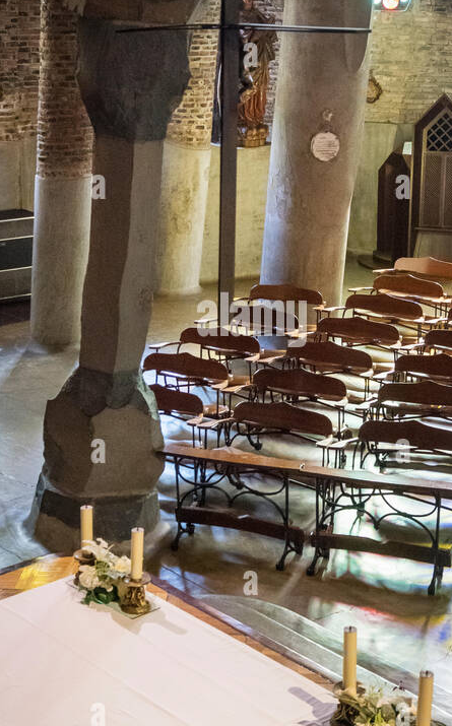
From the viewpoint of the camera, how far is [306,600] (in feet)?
29.7

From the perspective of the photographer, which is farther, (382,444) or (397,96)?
(397,96)

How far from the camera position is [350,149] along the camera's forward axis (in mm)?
13992

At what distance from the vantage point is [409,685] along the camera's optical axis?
7.71m

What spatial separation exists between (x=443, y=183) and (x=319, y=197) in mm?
5664

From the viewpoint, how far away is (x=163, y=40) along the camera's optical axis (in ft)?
30.3

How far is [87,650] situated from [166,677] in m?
0.45

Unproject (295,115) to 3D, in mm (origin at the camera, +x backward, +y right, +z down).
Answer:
(-13904, 748, -2682)

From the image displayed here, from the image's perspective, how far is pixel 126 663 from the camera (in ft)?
18.6

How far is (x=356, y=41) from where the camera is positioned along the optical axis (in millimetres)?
13714

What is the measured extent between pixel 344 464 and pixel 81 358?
2668 mm

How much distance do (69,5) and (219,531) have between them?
4.19 metres

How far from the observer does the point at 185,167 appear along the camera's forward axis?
713 inches

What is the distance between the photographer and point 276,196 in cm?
1436

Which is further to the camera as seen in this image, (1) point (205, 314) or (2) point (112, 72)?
(1) point (205, 314)

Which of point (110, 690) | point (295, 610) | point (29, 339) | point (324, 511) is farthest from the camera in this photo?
point (29, 339)

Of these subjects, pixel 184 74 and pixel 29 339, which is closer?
pixel 184 74

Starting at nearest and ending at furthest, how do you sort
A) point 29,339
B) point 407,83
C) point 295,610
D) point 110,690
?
1. point 110,690
2. point 295,610
3. point 29,339
4. point 407,83

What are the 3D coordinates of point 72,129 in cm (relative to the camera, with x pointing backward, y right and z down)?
(-1465, -174, -265)

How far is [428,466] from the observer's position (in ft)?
35.7

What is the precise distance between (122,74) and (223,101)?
1396 mm

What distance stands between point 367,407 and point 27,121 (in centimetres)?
827

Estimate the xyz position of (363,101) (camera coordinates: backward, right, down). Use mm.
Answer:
(-13858, 1481, -2829)
